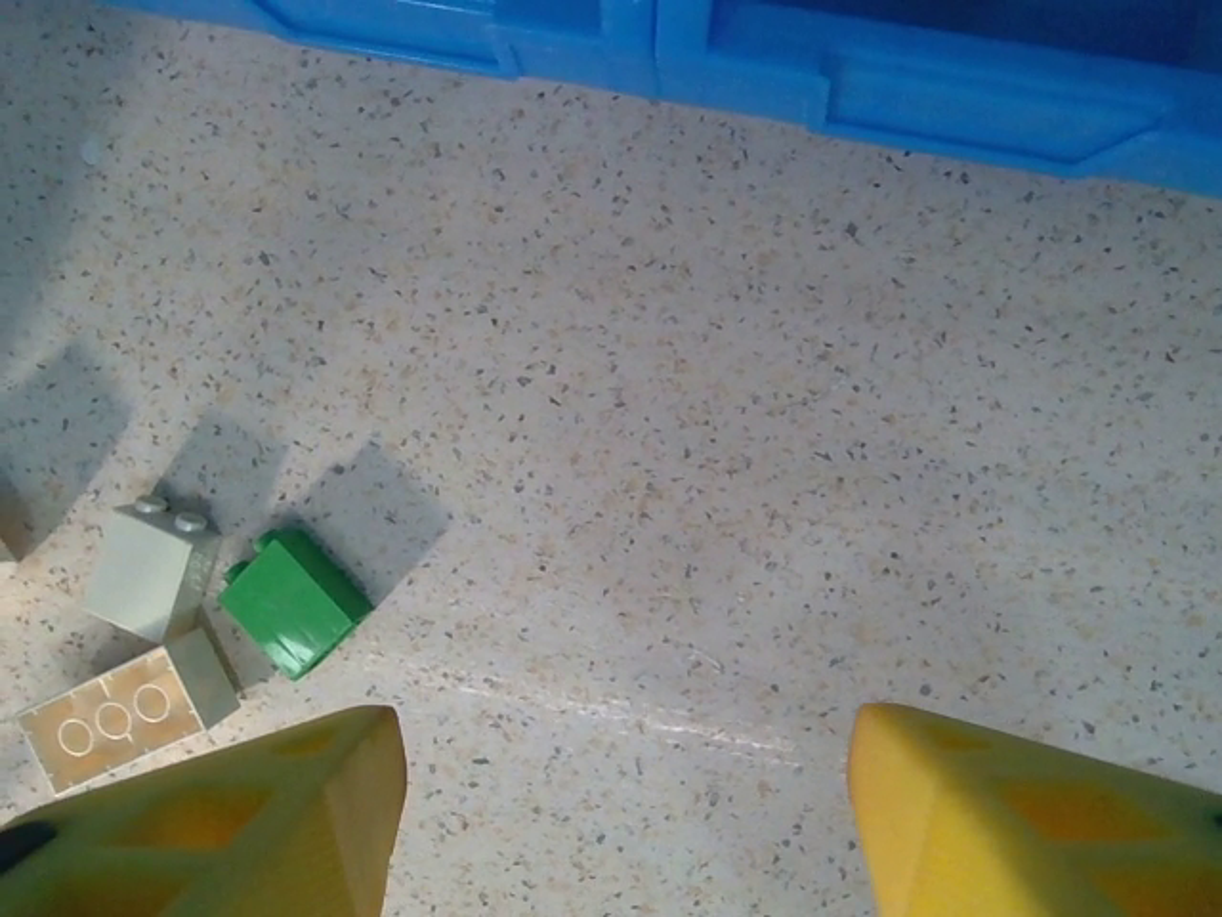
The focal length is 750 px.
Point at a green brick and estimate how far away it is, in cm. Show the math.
Position in the image: (291, 602)
Edges: (250, 558), (337, 644)
Size in pixels = √((337 − 250)² + (644 − 558)²) = 122 px
Actual size ≈ 4.0 cm
Depth = focal length × actual size ÷ size in pixels = 750 × 4.0 ÷ 122 = 24.6 cm
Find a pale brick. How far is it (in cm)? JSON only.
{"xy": [149, 570], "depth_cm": 24.8}
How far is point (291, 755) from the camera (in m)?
0.076
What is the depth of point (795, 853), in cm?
24.5
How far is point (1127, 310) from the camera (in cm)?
21.6
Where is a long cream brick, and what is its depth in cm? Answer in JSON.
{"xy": [115, 711], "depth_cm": 24.8}
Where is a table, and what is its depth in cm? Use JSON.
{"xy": [764, 383], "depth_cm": 23.2}
